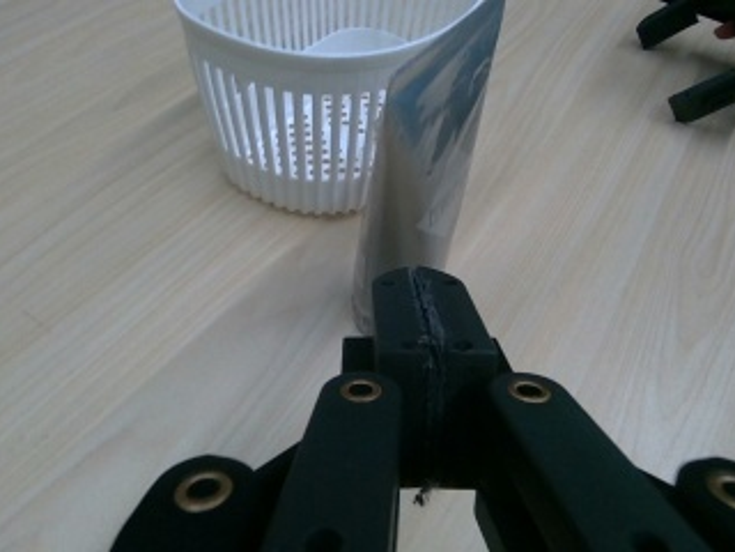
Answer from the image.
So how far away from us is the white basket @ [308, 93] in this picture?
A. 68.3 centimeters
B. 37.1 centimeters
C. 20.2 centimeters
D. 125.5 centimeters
C

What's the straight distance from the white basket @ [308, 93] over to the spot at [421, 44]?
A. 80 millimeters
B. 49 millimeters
B

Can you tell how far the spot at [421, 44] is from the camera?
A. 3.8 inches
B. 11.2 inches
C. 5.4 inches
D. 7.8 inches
D

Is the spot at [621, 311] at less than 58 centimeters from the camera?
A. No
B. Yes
B

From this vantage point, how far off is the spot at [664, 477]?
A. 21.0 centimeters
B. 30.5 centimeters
A

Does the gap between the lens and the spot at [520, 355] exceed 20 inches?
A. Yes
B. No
B

